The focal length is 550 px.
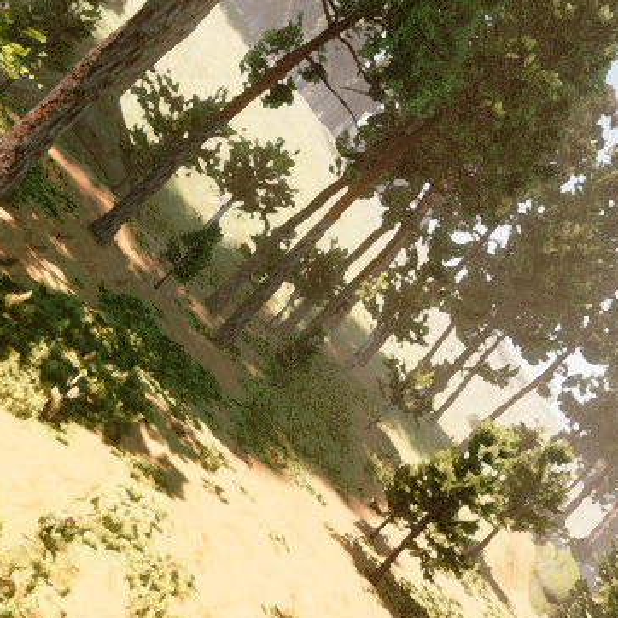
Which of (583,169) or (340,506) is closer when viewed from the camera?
(340,506)

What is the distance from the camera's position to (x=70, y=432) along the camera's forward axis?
9.83 metres

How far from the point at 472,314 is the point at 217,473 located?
114 ft

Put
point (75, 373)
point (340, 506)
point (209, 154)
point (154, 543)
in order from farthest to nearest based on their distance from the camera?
point (209, 154) > point (340, 506) > point (75, 373) > point (154, 543)

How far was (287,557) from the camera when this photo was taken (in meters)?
12.2

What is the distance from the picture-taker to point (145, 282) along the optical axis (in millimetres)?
21690

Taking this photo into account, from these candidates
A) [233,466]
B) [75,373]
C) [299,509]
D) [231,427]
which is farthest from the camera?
[231,427]

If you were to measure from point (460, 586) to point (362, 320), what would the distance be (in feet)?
140

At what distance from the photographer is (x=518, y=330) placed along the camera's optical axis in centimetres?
4639

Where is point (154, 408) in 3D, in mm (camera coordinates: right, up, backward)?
(-3761, -2387, -13541)

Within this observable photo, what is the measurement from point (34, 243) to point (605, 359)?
5121cm

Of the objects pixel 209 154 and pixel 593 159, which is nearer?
pixel 209 154

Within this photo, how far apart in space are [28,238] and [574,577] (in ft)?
156

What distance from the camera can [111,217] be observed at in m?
19.1

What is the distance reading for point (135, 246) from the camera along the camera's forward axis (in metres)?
24.5

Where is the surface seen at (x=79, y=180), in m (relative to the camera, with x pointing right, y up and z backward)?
(-8.79, 4.99, -20.69)

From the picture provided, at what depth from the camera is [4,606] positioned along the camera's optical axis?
5787 millimetres

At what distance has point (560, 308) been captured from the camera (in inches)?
1919

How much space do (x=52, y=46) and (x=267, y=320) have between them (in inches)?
848

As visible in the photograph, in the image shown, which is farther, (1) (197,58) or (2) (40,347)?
(1) (197,58)

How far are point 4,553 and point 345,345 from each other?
138 ft

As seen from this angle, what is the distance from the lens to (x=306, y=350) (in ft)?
86.7

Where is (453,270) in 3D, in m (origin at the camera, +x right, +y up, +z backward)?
(9.98, 2.76, -37.58)
